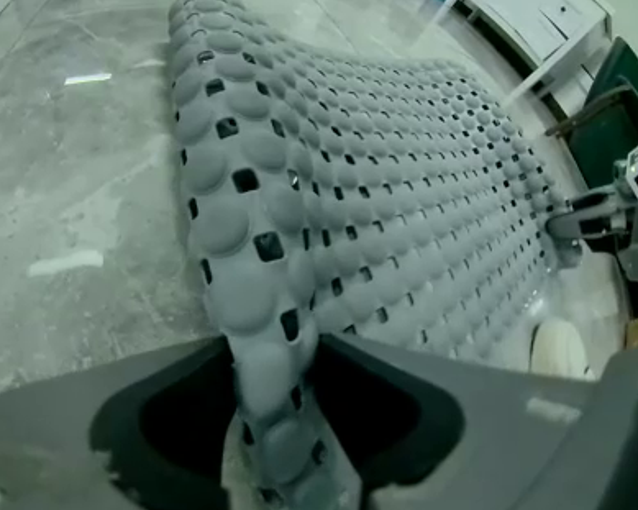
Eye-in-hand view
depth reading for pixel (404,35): 38.1 cm.
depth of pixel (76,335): 8.1 cm.
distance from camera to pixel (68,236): 8.6 cm.
